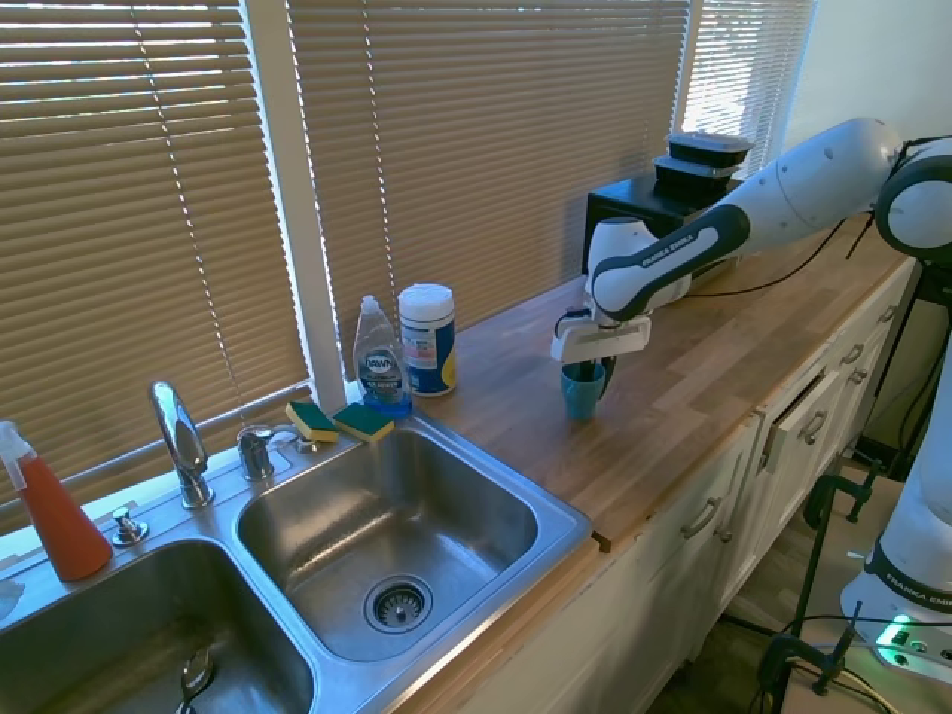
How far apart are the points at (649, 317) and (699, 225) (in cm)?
31.8
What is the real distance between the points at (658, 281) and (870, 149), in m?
0.284
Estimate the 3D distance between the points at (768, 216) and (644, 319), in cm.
35.5
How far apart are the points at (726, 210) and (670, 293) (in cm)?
18.6
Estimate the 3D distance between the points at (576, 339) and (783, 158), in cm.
43.0
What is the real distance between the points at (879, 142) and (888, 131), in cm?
2.0
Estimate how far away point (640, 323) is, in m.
1.098
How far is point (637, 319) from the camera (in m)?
1.077
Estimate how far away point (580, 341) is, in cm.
105.9
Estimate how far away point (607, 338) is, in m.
1.081
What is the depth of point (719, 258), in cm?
79.7
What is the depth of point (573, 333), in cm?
104.2
